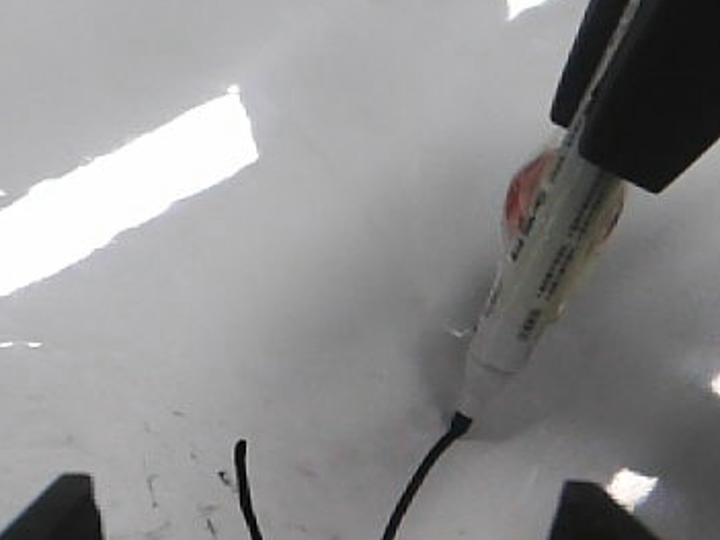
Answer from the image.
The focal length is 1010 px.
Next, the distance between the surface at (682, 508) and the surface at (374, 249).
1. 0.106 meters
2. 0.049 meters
1

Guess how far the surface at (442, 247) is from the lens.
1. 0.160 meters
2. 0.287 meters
2

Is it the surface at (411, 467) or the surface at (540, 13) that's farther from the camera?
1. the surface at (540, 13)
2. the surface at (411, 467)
1

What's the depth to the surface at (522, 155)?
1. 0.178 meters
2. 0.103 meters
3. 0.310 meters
3

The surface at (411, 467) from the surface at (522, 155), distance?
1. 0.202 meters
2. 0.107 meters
2

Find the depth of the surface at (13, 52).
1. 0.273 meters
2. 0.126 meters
1

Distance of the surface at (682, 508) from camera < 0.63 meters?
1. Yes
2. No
1

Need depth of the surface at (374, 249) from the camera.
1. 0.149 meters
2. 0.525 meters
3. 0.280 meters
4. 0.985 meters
3

